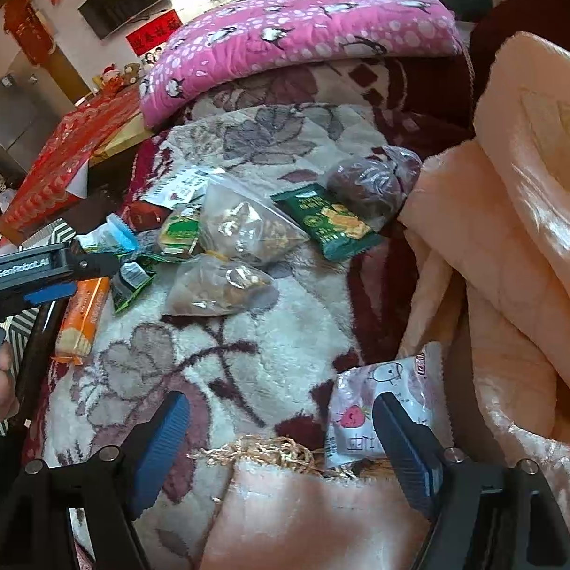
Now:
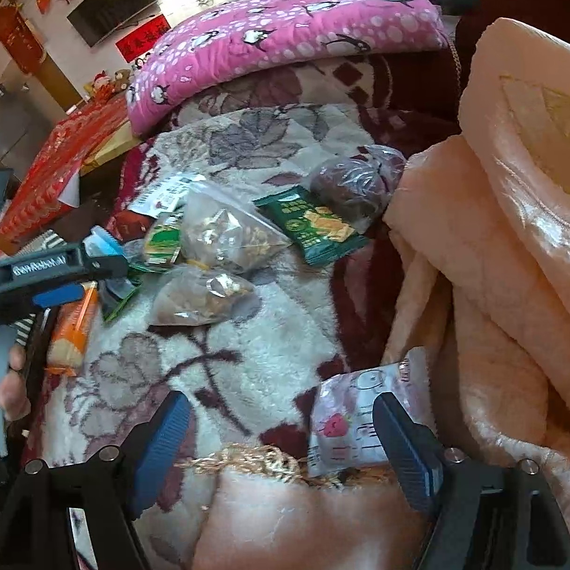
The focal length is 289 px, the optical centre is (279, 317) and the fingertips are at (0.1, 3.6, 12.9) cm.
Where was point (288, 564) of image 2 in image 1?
[301, 556]
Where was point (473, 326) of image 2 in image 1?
[487, 323]
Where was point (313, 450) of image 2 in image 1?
[330, 441]
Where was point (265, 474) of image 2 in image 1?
[279, 465]
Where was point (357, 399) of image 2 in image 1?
[374, 391]
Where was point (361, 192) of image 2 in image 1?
[377, 192]
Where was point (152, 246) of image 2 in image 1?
[169, 236]
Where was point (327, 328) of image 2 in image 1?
[344, 323]
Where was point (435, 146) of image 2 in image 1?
[449, 150]
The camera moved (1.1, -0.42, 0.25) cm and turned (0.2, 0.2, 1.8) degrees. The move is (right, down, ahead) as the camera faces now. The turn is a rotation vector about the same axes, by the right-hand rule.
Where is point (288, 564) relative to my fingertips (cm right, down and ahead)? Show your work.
Match in image 1: (301, 556)
Lens distortion: too large to triangulate
Depth by eye ≈ 11.2 cm
Right of the camera ≈ 0.5 cm
Down from the camera ≈ 13.2 cm
From the fingertips = (right, down, depth) − fingertips = (0.5, 13.2, 11.2) − (0.1, 3.6, 12.9) = (0.4, 9.6, -1.7) cm
Between the fingers? no
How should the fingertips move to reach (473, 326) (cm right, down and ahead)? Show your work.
Match in image 1: (487, 323)
Lens distortion: too large to triangulate
Depth by eye ≈ 11.3 cm
Right of the camera ≈ 9.1 cm
Down from the camera ≈ 0.4 cm
From the fingertips = (right, down, depth) − fingertips = (9.1, 0.4, 11.3) − (0.1, 3.6, 12.9) = (9.0, -3.2, -1.6) cm
Between the fingers? no
